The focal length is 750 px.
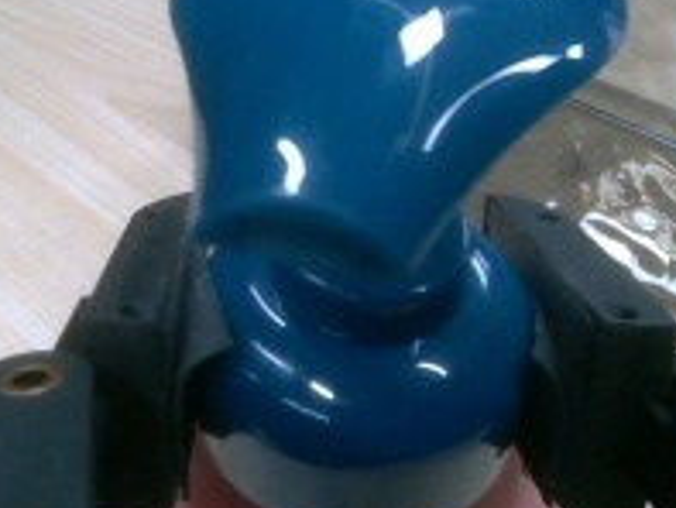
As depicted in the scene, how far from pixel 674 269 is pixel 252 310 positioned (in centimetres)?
17.3

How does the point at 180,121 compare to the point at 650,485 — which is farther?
the point at 180,121

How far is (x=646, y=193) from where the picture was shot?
207mm

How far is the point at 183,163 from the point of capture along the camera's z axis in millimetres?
299

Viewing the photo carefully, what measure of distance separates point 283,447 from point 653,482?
0.037m

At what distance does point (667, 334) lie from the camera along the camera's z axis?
0.245 ft

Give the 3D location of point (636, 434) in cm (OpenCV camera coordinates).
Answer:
(2.9, 1.8, 7.8)

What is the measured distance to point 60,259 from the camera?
0.257m

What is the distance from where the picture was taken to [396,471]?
7.5cm

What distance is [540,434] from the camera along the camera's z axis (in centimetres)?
8.3

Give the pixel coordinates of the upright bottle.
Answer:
(368, 235)

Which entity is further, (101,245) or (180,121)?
(180,121)

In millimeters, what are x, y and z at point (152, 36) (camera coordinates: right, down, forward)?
(-96, -112, 371)

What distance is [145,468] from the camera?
75 millimetres

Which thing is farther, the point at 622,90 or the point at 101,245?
the point at 622,90

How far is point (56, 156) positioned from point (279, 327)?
9.90 inches

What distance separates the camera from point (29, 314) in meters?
0.239
